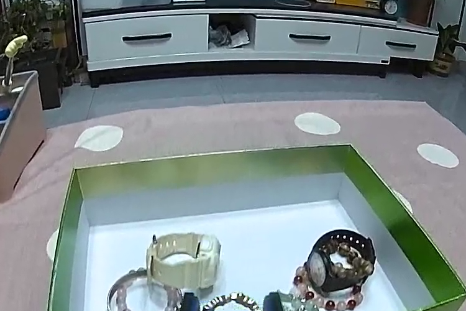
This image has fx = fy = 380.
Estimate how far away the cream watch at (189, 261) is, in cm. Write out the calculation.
True size: about 5.5 cm
Edges: (147, 257), (218, 264)
Size in pixels = sqrt((218 - 147)^2 + (264 - 257)^2) = 71 px
Distance from the camera = focal length * true size / size in pixels = 380 * 5.5 / 71 = 29.4 cm
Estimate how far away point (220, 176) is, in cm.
36.5
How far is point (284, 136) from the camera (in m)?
0.528
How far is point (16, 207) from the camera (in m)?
0.393
